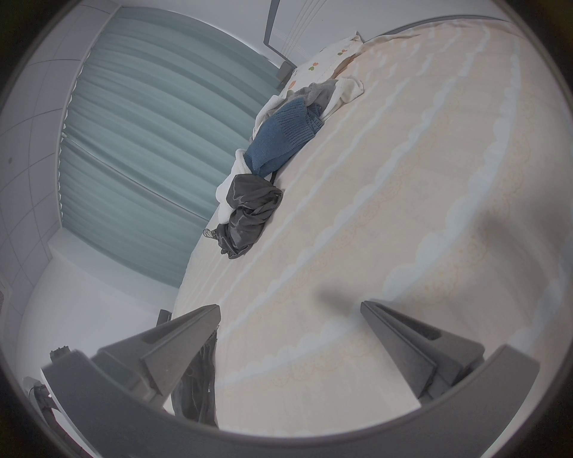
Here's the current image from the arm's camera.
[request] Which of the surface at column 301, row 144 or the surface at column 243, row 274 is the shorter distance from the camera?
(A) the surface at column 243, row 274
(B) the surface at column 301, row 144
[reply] A
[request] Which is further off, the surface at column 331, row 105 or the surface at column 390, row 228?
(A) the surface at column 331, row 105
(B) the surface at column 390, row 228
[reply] A
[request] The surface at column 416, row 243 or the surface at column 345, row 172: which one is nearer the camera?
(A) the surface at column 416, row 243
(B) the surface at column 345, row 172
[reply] A
